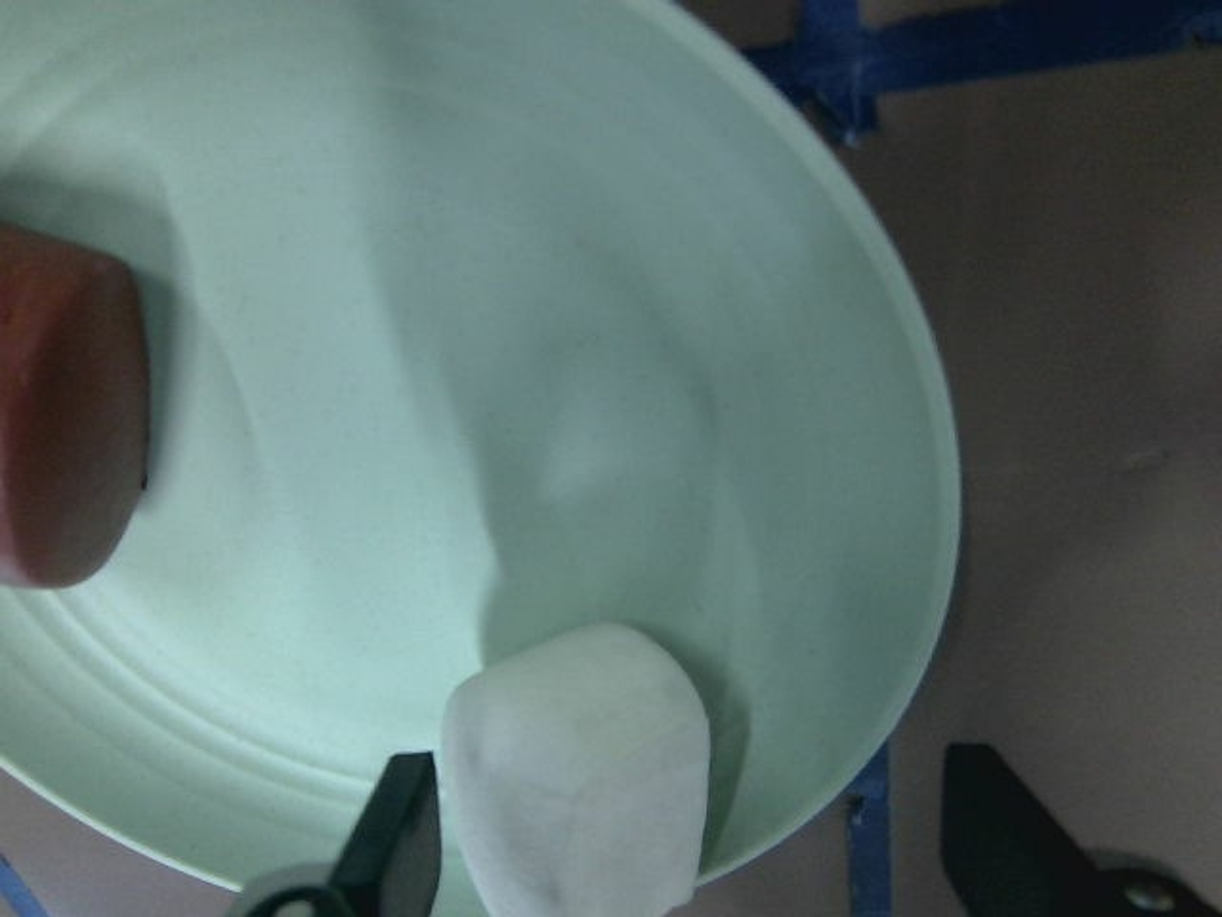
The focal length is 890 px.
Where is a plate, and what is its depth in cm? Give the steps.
Pixel: (541, 342)
Edge pixels: (153, 443), (953, 443)
Span in the image = 953 - 153 = 800 px
Real span ≈ 14.4 cm
Depth = focal length · real span / span in the image = 890 · 14.4 / 800 = 16.0 cm
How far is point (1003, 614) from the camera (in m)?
0.178
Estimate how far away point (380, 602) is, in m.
0.185
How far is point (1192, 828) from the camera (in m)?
0.203
